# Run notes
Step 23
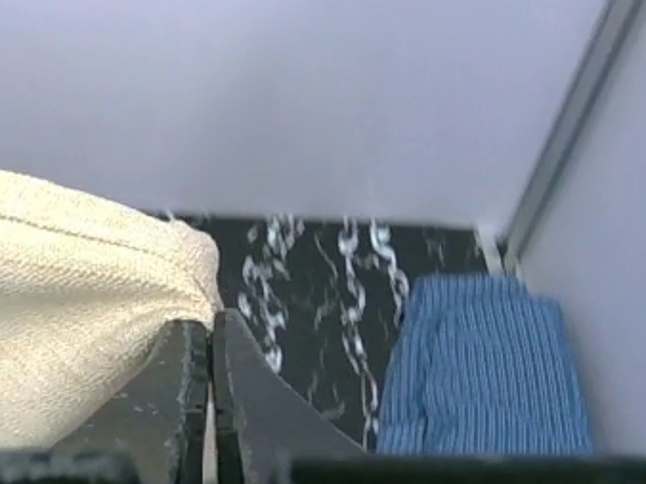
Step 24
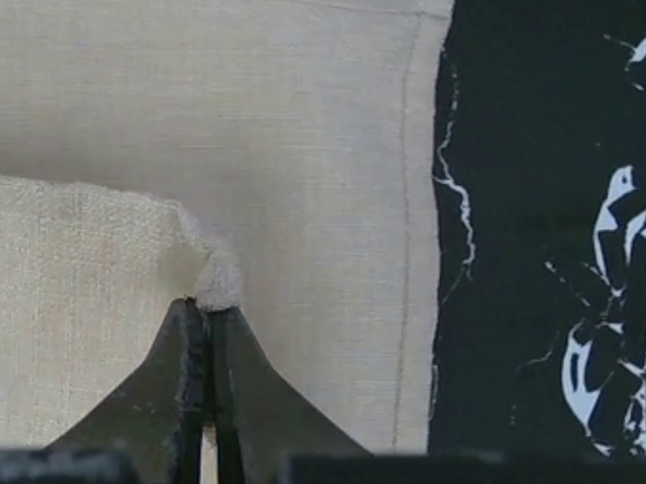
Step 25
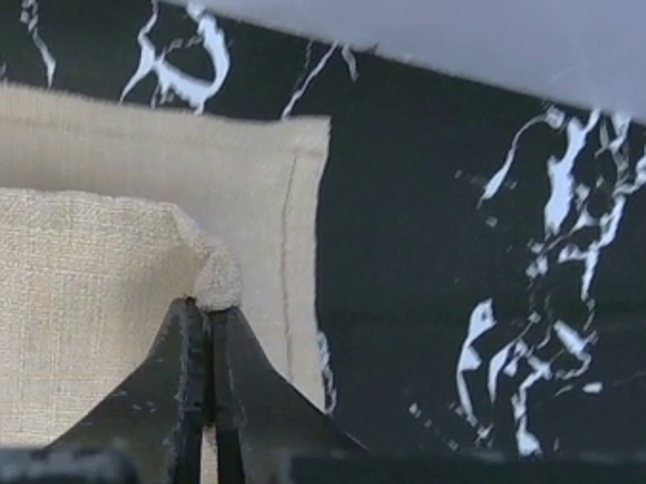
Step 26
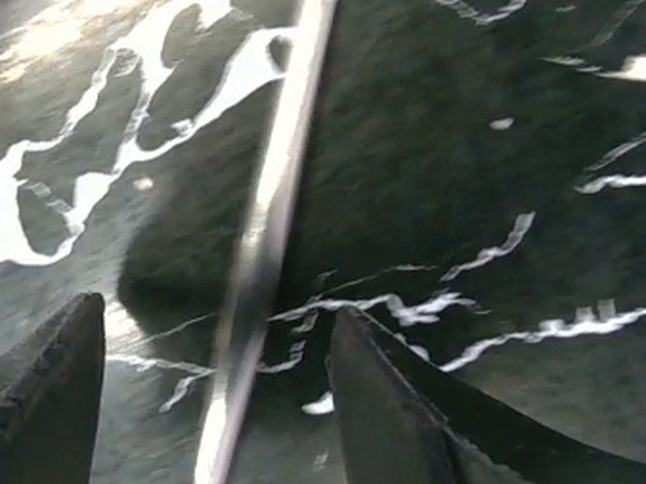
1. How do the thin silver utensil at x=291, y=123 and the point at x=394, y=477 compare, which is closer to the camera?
The point at x=394, y=477 is closer to the camera.
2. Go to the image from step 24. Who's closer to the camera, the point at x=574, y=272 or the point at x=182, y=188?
Should be the point at x=182, y=188.
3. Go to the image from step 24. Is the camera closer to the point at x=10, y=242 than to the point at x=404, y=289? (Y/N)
Y
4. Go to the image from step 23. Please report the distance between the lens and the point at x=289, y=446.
Looks like 7.9 centimetres.
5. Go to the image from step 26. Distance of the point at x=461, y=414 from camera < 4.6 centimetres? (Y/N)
N
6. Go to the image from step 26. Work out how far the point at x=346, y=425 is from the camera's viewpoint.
13.1 centimetres from the camera.
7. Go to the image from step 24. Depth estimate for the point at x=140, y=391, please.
It's 9.5 centimetres away.
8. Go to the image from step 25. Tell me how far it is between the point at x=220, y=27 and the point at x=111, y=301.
About 8.7 centimetres apart.
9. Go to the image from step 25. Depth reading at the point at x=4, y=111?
I'd say 18.1 centimetres.
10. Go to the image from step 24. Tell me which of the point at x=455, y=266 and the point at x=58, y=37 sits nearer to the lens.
The point at x=58, y=37, by the look of it.
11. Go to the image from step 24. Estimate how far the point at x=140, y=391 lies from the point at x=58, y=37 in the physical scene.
Roughly 11.9 centimetres.
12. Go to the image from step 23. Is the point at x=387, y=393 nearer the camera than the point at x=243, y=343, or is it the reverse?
The point at x=243, y=343, I think.
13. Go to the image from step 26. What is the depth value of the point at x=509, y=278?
Around 15.1 centimetres.
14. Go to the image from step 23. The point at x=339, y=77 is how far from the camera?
It's about 76.4 centimetres away.
